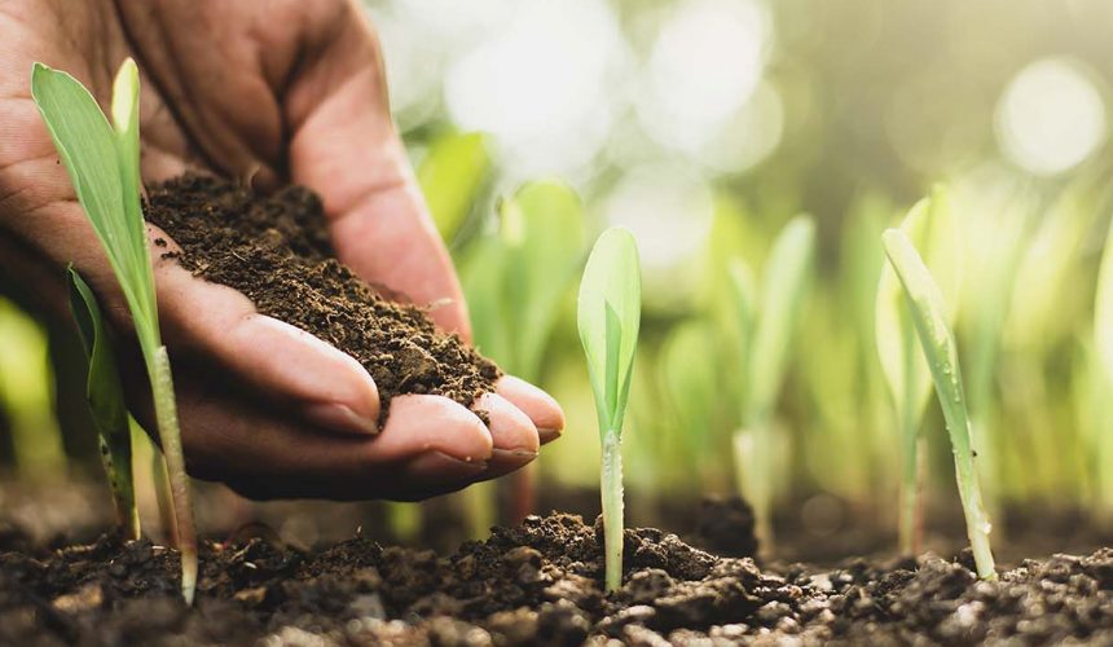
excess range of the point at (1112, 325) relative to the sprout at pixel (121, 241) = 3.4 inches
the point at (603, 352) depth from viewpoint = 11.8 inches
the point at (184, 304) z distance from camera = 12.1 inches
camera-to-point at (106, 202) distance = 10.9 inches
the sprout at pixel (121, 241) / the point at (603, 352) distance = 4.4 inches
